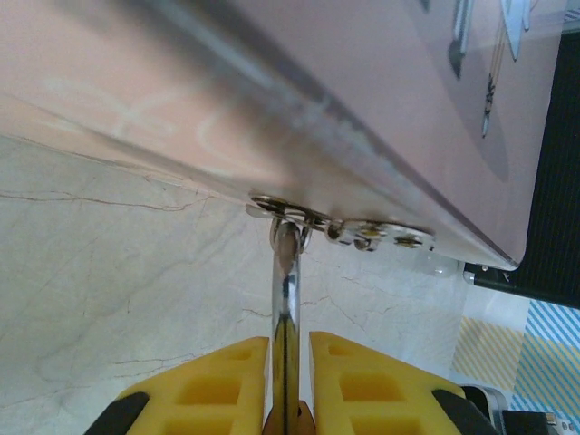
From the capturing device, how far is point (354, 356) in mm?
76

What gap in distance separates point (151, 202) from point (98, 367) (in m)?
0.050

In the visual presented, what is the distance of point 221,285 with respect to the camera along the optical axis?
135 millimetres

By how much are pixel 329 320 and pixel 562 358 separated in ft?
1.577

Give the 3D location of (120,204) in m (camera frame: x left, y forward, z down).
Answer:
(0.046, 0.100, -0.004)

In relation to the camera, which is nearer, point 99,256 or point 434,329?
point 99,256

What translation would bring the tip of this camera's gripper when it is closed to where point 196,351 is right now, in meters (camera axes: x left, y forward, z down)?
(0.033, 0.037, 0.013)

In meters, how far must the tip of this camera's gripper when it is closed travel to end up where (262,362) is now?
0.020

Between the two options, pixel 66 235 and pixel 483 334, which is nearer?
pixel 66 235

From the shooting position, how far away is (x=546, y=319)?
51.1 centimetres

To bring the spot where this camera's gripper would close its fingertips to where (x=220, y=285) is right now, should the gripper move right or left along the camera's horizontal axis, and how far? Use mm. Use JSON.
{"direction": "left", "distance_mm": 25}

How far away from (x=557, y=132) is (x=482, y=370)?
14.26 inches

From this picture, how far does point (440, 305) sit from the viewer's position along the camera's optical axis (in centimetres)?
40.6

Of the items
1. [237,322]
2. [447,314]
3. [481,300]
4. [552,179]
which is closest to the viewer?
[237,322]

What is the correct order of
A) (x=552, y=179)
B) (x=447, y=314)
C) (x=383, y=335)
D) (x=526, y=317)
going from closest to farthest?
(x=383, y=335), (x=552, y=179), (x=447, y=314), (x=526, y=317)

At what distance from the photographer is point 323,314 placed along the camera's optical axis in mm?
198

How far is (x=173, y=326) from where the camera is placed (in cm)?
12.0

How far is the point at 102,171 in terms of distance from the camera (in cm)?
9.5

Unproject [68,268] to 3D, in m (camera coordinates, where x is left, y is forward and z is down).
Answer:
(0.056, 0.092, 0.013)

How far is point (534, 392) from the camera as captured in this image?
1.641ft

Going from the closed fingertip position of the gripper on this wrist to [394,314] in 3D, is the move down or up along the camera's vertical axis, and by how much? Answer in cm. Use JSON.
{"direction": "down", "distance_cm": 4.2}

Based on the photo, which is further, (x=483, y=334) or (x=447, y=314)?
(x=483, y=334)

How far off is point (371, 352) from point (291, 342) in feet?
0.061

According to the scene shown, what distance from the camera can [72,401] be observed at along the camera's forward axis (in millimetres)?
97

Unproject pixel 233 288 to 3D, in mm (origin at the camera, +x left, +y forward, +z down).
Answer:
(20, 140, 27)

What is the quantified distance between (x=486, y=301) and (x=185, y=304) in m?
0.571

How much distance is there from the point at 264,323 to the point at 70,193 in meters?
0.097
